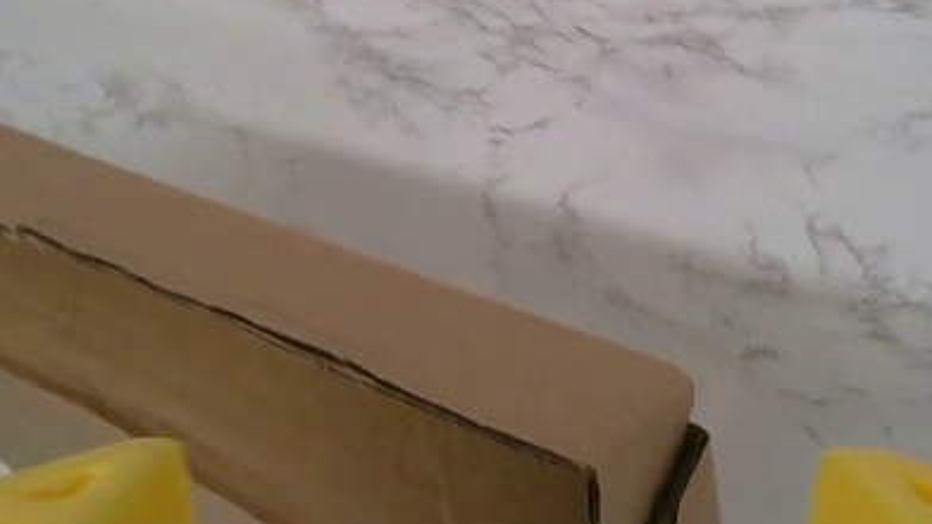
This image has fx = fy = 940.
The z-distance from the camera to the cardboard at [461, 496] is 15.3 cm.
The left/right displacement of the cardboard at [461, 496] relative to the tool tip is 0.7 cm left.
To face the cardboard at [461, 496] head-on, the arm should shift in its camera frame down.
